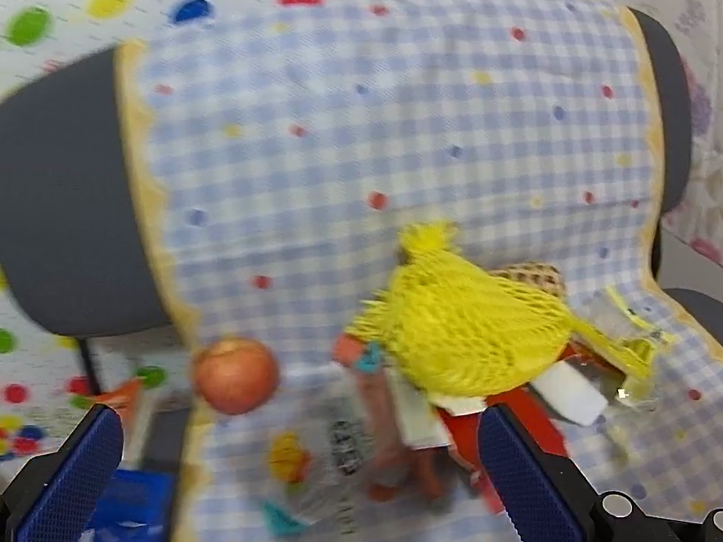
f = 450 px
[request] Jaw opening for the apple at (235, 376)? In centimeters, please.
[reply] About 8.2 cm.
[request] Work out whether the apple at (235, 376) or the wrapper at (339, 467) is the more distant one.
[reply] The apple.
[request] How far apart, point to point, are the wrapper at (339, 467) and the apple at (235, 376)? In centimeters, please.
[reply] About 14.9 cm.
